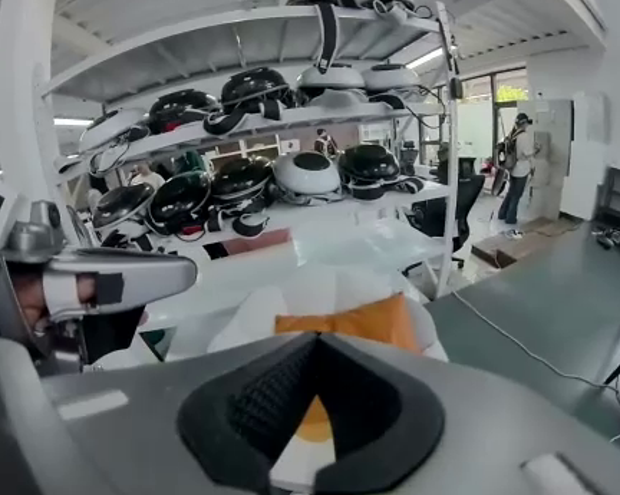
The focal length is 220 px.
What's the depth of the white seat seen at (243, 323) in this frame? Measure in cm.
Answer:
83.3cm or so.
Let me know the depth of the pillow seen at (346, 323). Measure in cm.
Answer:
Looks like 75.7cm.
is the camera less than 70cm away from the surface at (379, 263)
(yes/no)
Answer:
no
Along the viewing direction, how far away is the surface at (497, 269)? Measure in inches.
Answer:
Looks like 67.4in.
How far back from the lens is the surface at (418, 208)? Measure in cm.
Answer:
Depth: 180.4cm.
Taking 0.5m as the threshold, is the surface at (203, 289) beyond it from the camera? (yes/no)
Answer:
yes
